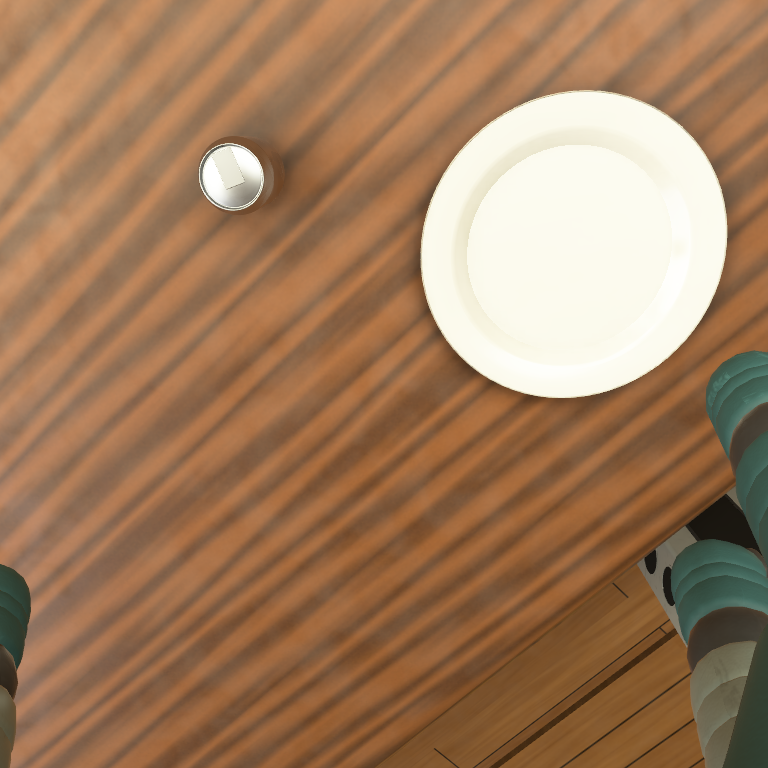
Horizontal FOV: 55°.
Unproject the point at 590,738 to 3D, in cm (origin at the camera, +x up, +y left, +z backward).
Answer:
(-98.5, -57.4, -202.6)

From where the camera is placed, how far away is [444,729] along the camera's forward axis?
2.015 metres

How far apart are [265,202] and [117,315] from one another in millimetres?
180

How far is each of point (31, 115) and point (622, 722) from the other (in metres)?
2.066

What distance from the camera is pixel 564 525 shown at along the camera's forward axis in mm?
660

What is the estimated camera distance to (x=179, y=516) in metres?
0.657

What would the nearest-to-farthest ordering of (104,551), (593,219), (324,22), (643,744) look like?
(324,22), (593,219), (104,551), (643,744)

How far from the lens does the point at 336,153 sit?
0.557m

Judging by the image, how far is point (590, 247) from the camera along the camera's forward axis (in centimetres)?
57.5

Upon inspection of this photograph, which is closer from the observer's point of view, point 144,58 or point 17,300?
point 144,58

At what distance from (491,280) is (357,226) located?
11.5cm

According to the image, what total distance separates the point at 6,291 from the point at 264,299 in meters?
0.209

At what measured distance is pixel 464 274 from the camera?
57.9cm

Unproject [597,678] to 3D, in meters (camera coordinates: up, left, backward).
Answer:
(-0.792, -0.574, -1.961)

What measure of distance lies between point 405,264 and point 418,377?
0.096 meters

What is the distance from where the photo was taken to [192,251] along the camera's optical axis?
1.906ft

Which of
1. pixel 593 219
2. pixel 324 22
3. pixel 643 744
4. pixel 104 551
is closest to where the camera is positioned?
pixel 324 22

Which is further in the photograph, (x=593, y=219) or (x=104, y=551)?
(x=104, y=551)

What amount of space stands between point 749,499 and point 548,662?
2.029m

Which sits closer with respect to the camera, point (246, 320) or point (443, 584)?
point (246, 320)

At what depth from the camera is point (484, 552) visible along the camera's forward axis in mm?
669

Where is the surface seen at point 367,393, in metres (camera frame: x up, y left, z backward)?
(-0.008, 0.014, -0.619)

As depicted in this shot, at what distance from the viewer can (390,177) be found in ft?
1.847
